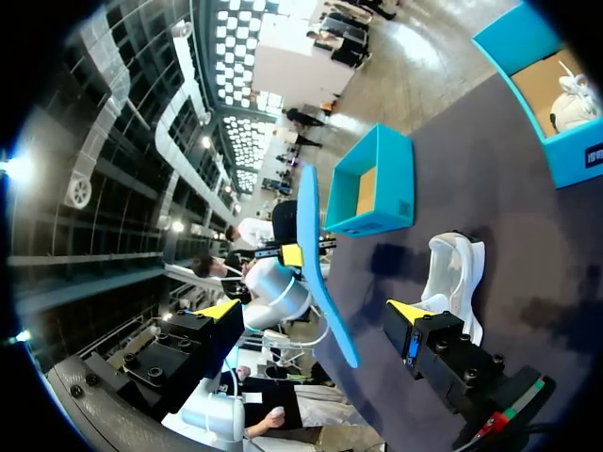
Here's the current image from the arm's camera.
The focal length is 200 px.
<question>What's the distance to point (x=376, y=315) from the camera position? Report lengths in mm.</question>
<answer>Roughly 570 mm from the viewpoint.</answer>
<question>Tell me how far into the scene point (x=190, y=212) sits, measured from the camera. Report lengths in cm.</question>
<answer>Approximately 615.3 cm.</answer>
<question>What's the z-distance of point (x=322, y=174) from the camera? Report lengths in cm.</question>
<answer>Its depth is about 478.2 cm.</answer>
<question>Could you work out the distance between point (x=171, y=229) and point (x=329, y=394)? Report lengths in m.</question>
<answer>Somewhere around 6.510 m.</answer>
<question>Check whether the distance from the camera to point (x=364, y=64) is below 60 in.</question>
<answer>no</answer>
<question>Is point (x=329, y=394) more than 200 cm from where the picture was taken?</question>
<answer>no</answer>
